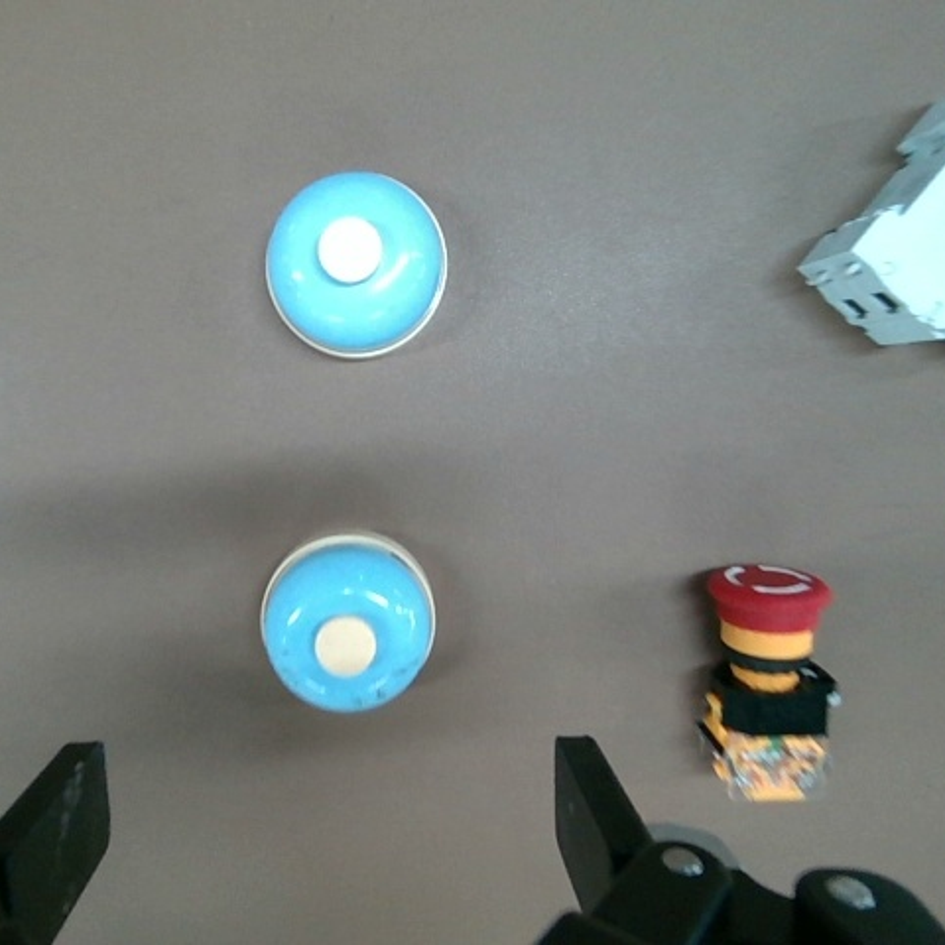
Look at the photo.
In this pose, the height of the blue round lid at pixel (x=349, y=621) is 3.8 cm.
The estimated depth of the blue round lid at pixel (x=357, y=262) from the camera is 23.6 cm.
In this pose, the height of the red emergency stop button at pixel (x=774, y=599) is 3.2 cm.
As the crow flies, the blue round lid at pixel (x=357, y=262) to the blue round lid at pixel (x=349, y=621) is 11.5 cm.
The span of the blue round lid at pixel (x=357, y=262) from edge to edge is 5.8 cm.
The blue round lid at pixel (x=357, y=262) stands 4.0 cm high.
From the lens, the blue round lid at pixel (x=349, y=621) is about 25.2 cm away.
